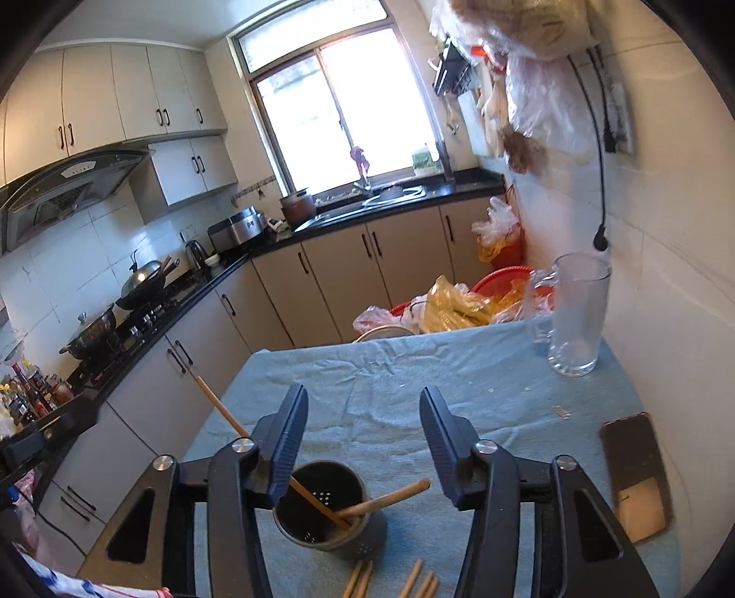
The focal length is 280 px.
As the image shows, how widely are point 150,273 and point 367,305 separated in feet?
3.87

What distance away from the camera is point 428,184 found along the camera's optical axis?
151.3 centimetres

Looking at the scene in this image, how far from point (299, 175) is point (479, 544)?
2164 millimetres

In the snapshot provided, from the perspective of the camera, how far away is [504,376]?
0.36 metres

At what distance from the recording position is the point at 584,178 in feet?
1.35

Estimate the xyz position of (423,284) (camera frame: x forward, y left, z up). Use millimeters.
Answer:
(1444, -317, 175)

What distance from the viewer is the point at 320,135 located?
1660 mm

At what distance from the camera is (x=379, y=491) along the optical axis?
0.28m

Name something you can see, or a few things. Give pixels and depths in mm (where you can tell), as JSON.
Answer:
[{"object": "phone", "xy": [636, 474]}, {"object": "clear glass mug", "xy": [577, 313]}, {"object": "dark perforated utensil cup", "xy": [306, 515], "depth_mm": 213}, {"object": "blue tablecloth", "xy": [391, 391], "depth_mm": 408}]

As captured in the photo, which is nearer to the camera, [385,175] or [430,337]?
[430,337]

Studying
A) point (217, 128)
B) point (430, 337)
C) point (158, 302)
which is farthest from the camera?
point (217, 128)

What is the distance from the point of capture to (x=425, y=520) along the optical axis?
231 millimetres

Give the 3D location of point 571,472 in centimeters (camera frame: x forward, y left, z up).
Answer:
(5.7, -6.2, -4.5)

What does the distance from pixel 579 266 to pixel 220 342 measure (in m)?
1.39

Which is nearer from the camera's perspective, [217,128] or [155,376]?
[155,376]

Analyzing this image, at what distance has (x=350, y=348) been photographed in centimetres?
53.0

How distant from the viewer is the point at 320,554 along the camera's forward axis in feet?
0.73

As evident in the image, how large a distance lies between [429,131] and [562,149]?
145.3 cm
